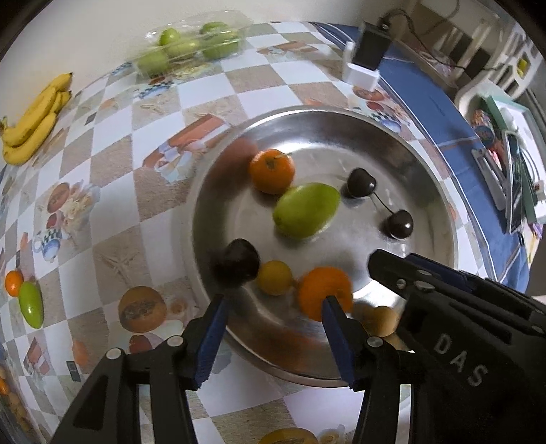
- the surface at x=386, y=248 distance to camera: 179mm
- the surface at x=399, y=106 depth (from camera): 248mm
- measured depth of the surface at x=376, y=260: 121mm
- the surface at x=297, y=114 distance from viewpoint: 185mm
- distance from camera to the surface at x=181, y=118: 215mm
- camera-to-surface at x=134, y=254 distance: 166mm
